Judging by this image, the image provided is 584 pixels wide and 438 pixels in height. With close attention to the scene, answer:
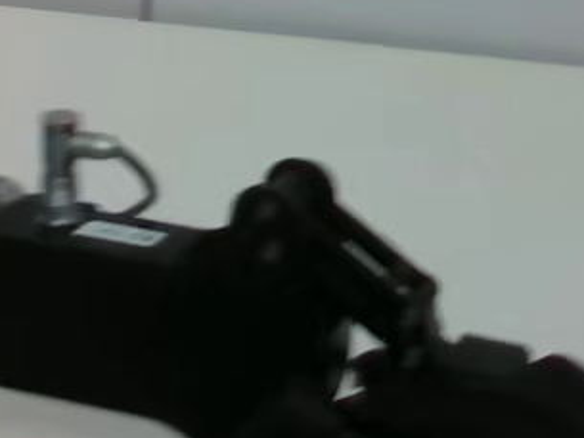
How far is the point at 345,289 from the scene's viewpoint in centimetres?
27.1

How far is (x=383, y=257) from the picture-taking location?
0.895ft

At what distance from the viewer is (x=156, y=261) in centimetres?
28.7

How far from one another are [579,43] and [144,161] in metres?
0.330

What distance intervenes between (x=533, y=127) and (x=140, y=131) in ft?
0.777

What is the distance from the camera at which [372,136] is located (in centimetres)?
65.2

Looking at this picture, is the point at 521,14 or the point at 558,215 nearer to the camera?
the point at 558,215

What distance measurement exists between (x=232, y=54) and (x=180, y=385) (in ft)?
1.421

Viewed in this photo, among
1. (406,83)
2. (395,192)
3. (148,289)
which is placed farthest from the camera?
(406,83)

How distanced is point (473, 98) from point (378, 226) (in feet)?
0.533

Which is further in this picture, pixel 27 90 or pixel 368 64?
pixel 368 64

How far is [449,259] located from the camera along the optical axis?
0.571 meters

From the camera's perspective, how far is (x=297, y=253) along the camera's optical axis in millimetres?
275

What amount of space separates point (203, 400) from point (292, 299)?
0.116 ft

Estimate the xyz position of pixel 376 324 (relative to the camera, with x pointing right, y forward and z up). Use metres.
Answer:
(0.019, 0.266, -0.024)

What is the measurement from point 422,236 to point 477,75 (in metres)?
0.190

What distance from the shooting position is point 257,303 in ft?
0.915

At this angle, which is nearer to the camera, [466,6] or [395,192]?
[395,192]

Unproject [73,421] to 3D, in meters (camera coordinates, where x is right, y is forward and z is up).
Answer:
(-0.081, 0.451, -0.076)

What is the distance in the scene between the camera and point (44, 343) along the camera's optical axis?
301 mm

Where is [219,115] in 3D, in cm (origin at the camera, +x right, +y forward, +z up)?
(-4.0, 64.2, 5.7)

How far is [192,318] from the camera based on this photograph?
285 mm

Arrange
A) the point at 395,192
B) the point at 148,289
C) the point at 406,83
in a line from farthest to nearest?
1. the point at 406,83
2. the point at 395,192
3. the point at 148,289
